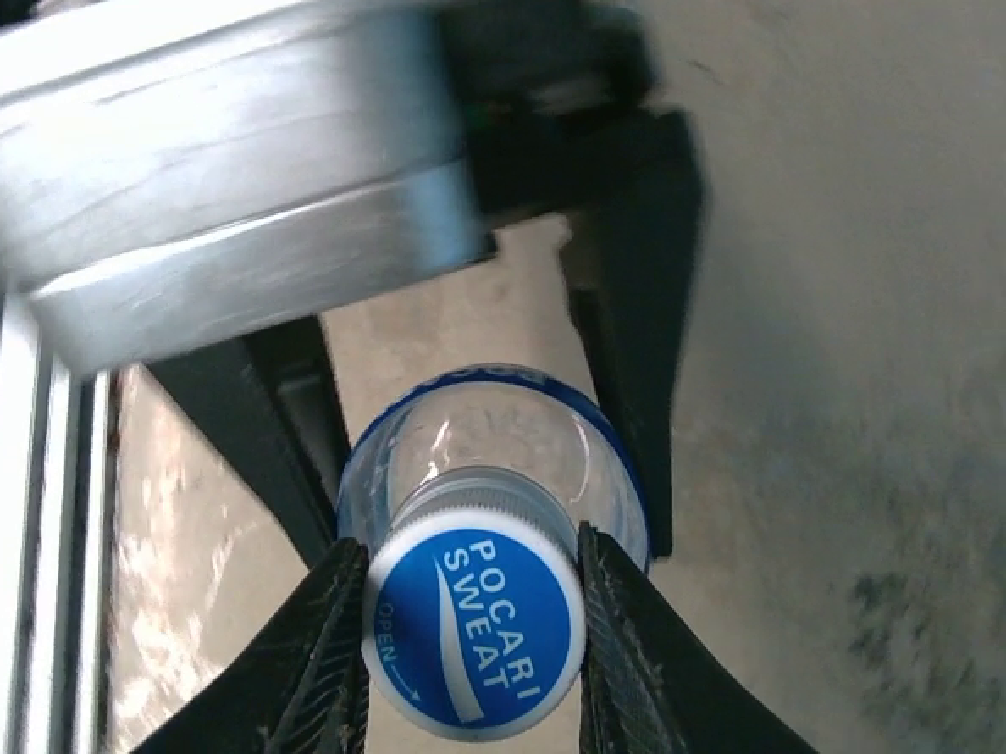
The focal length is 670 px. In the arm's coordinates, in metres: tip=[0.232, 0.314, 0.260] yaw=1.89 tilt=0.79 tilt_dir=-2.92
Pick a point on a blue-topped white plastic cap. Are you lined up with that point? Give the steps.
Blue-topped white plastic cap: at (473, 644)
Where the gripper would land, going straight down: (474, 569)
Error right in the image ≈ -0.001 m
Error up in the image ≈ -0.008 m
Image right, in the arm's axes = (cos(yaw), sin(yaw)) = (cos(1.89), sin(1.89)) = (-0.314, 0.949)
Image up, in the arm's axes = (-sin(yaw), cos(yaw)) = (-0.949, -0.314)
Move = error right × image right + error up × image up = -0.001 × (-0.314, 0.949) + (-0.008) × (-0.949, -0.314) = (0.008, 0.002) m
Target = tip + move = (0.232, 0.314) + (0.008, 0.002) = (0.240, 0.316) m
Distance to move = √(0.008² + 0.002²) = 0.008 m
Lined up (within 0.02 m)? 0.008 < 0.02, so yes
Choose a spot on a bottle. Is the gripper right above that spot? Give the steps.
Bottle: at (469, 487)
Where the gripper would land, going straight down: (474, 569)
Error right in the image ≈ -0.002 m
Error up in the image ≈ 0.011 m
Image right, in the arm's axes = (cos(yaw), sin(yaw)) = (cos(1.89), sin(1.89)) = (-0.314, 0.949)
Image up, in the arm's axes = (-sin(yaw), cos(yaw)) = (-0.949, -0.314)
Move = error right × image right + error up × image up = -0.002 × (-0.314, 0.949) + 0.011 × (-0.949, -0.314) = (-0.010, -0.005) m
Target = tip + move = (0.232, 0.314) + (-0.010, -0.005) = (0.222, 0.309) m
Distance to move = √((-0.010)² + (-0.005)²) = 0.011 m
Lined up (within 0.02 m)? 0.011 < 0.02, so yes
